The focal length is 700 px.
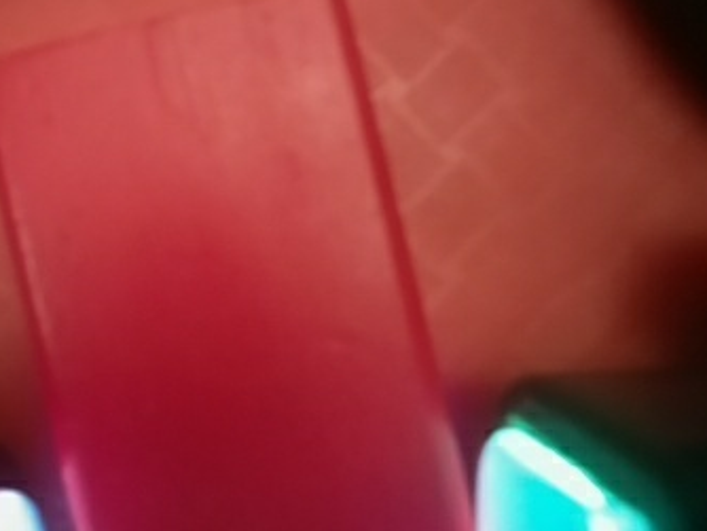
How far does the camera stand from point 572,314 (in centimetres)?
7.8

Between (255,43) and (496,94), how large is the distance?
1.13 inches

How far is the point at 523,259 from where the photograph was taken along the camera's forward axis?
76mm

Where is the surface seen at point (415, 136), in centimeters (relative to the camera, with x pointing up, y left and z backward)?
(1.3, -0.7, -7.3)

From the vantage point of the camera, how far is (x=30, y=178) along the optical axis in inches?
2.26

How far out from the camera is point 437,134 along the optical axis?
7.4cm

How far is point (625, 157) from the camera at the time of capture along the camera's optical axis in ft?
0.26

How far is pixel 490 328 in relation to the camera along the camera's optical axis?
0.08 meters

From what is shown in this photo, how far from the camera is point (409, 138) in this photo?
0.240 ft

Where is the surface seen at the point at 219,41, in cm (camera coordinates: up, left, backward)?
(1.9, 1.1, -5.8)

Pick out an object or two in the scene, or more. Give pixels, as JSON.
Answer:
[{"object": "long red block", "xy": [214, 312]}]

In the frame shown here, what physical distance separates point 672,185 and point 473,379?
0.103 feet

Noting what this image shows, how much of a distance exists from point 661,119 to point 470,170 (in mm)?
23

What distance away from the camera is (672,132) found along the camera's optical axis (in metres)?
0.08
